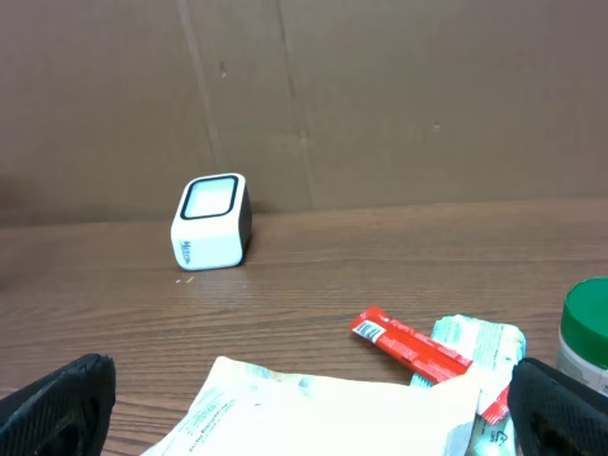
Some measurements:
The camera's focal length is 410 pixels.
The brown cardboard wall near x=421, y=88 lies at a distance from the pouch near x=331, y=399 of about 43.1 centimetres.
The spot at pixel x=578, y=118 lies at a distance from the red bar near x=411, y=345 of about 40.9 centimetres.
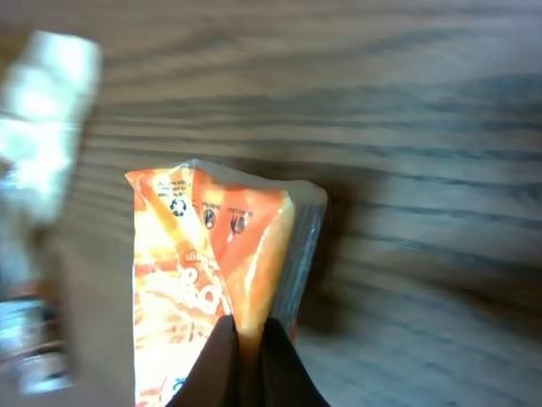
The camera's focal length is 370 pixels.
The spot at pixel x=505, y=195 lies at a distance from the spot at pixel x=72, y=69 of about 19.5 centimetres.
The spot at pixel x=130, y=164 lies at a distance from the spot at pixel x=259, y=280 of about 11.6 centimetres.
